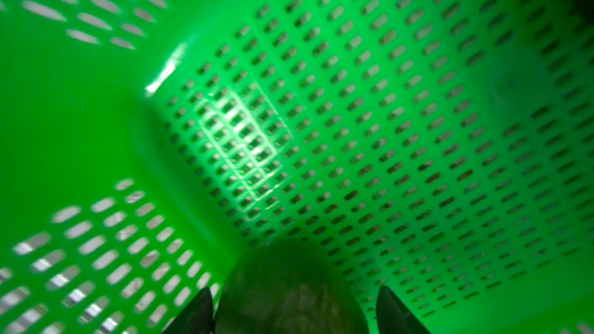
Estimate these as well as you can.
For the fingertips to be even with the basket at <400, 140>, the arm must advance 4.8 cm.
Relative to where the gripper currently aims, the basket at <400, 140> lies 5.1 cm right and 4.7 cm up.
Distance from the fingertips to the avocado at <291, 324>: 1.7 cm.
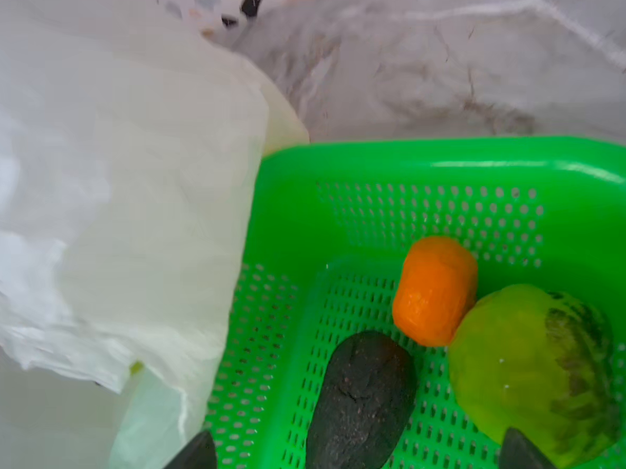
For the fingertips to be even with the light green round fruit, the arm must advance 4.7 cm.
Distance from the fingertips to the dark avocado: 10.6 cm.
